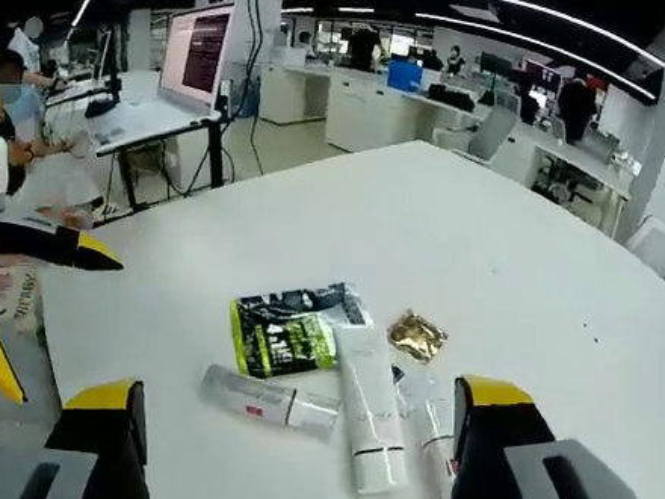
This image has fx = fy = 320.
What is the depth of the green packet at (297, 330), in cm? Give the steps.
Actual size ≈ 15.7 cm
Edges: (235, 340), (370, 320)
Apparent size = √((370 − 235)² + (340 − 320)²) = 136 px
Depth = focal length × actual size ÷ apparent size = 320 × 15.7 ÷ 136 = 36.9 cm
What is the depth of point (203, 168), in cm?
210.8
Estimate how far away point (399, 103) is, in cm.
236.9
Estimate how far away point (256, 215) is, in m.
0.551
